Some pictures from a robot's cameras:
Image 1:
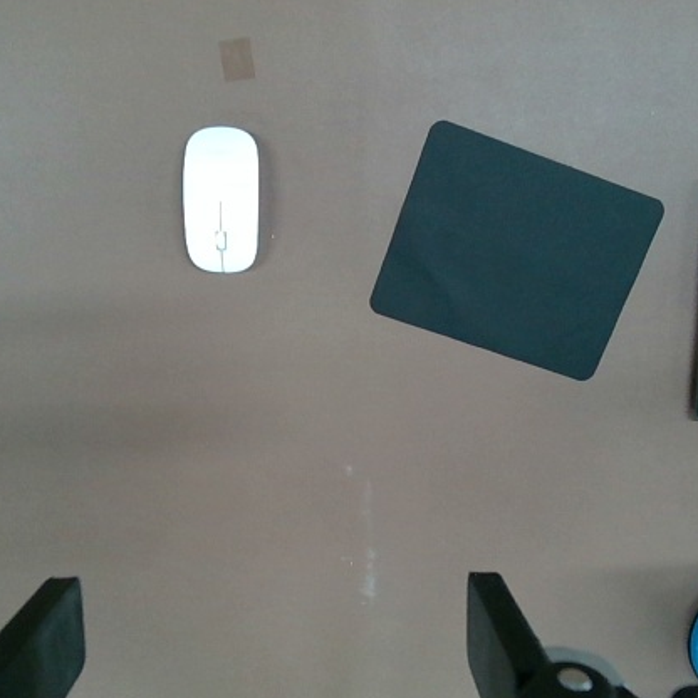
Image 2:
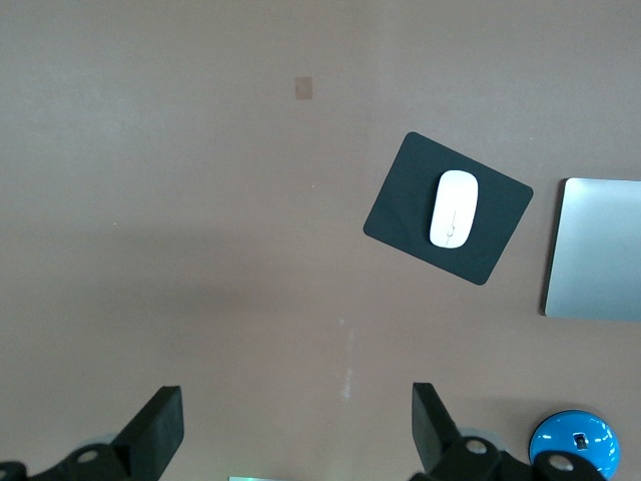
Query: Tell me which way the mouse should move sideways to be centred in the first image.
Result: Right
